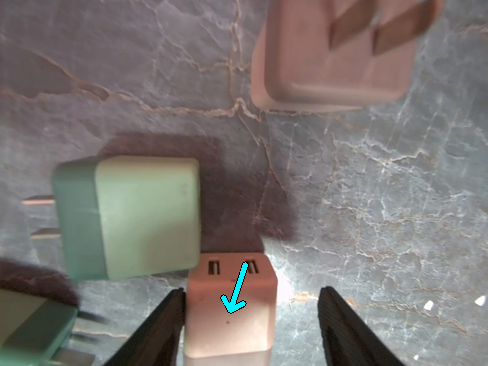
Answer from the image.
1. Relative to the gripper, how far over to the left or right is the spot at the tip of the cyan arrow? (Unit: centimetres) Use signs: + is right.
-0.9
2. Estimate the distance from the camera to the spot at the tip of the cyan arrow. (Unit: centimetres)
8.6
